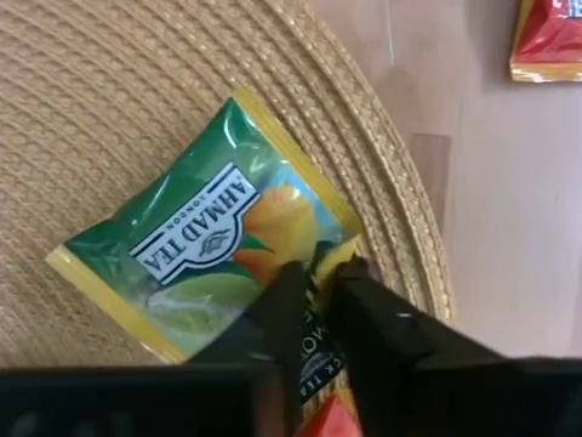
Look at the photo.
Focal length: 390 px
The photo places the green-and-yellow sachet at pixel [206, 231] at a depth of 93 millimeters.
The range from the camera to point [141, 128] is 102 millimeters.
The depth at point [150, 339] is 95 millimeters.
distance from the green-and-yellow sachet at pixel [206, 231] to point [148, 143] is roughly 30 millimeters
Point [524, 186] appears at a camera distance of 112 millimeters.
The distance from point [141, 128] to point [205, 250] is 37 millimeters.
Judging by eye, point [148, 143] is 103 millimeters from the camera.
